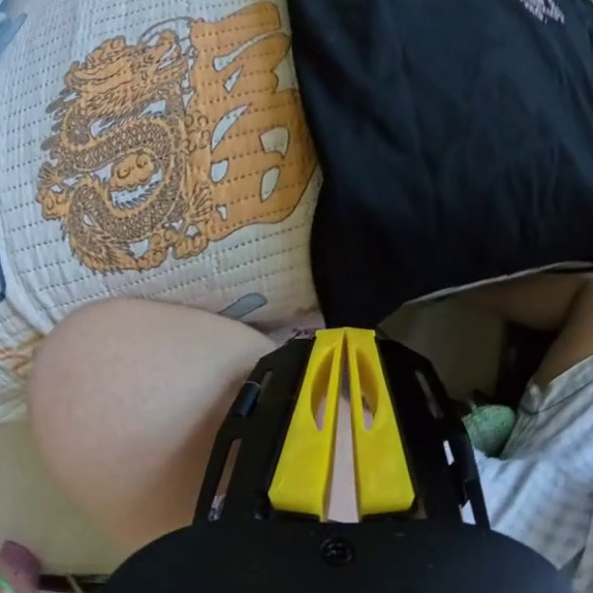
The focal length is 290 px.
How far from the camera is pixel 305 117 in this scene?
0.192 meters

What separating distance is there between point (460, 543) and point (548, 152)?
389 millimetres

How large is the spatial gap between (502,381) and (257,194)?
1.303 m

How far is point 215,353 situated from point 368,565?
0.171 meters

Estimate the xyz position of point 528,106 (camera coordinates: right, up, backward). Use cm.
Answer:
(24.1, 22.2, -21.4)

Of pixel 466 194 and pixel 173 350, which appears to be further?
pixel 466 194

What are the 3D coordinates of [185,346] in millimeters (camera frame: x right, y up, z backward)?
(-77, -33, -191)

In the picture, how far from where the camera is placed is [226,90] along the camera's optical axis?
7.00 inches

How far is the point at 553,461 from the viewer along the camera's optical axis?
206 mm

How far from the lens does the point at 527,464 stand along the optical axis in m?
0.226

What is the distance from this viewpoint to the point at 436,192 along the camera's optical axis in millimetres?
223

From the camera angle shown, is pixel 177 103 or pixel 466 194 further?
pixel 466 194

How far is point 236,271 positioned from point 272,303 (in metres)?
0.042

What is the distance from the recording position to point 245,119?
0.607ft

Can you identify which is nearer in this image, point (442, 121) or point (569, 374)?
point (442, 121)

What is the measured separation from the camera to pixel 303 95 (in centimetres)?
18.3

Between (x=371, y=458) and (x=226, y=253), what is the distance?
0.175m

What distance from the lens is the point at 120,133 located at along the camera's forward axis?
16.7cm

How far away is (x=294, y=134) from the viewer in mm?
194

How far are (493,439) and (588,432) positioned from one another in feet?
0.433

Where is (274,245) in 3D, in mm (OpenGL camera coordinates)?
(-17, 38, -213)

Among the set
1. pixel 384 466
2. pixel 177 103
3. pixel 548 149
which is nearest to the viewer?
pixel 384 466

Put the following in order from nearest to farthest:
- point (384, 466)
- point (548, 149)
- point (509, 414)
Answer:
point (384, 466) → point (548, 149) → point (509, 414)
